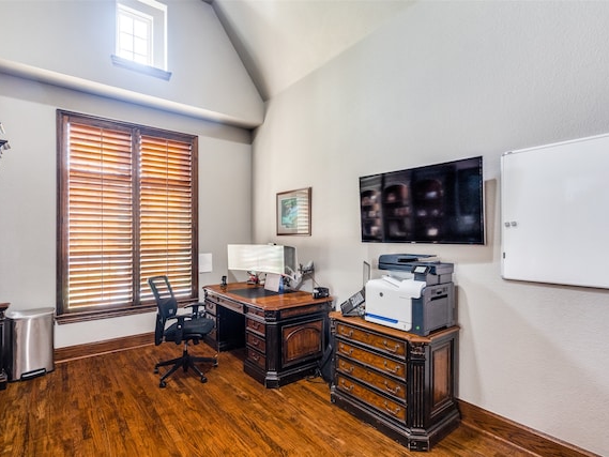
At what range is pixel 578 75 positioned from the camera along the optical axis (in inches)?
77.7

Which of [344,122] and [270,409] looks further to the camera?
[344,122]

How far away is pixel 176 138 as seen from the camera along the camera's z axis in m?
4.49

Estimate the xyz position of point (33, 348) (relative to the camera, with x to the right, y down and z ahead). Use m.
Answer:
(-2.70, 1.20, 3.24)

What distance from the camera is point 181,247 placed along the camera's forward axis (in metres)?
4.55

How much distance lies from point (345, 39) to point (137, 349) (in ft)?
14.3

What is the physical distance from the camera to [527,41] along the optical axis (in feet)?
7.12

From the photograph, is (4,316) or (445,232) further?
(4,316)

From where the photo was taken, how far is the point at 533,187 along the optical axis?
2111 millimetres

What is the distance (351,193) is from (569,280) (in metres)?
1.95

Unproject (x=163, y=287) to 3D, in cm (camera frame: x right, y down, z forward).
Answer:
(-188, 79, 433)

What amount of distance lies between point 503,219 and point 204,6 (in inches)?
175

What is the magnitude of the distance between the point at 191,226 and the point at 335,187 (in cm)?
225

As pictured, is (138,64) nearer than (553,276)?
No

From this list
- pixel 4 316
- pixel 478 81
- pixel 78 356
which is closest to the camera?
pixel 478 81

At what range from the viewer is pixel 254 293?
3710 mm

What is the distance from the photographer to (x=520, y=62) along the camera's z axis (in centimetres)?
221

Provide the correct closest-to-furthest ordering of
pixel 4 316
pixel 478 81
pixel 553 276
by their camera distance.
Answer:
pixel 553 276 → pixel 478 81 → pixel 4 316

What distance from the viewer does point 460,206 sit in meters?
2.44

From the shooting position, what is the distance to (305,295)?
11.8ft

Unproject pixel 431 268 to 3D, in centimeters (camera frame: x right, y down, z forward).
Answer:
(91, 28, 232)

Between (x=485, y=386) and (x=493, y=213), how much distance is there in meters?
1.27

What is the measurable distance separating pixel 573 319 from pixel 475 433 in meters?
1.08
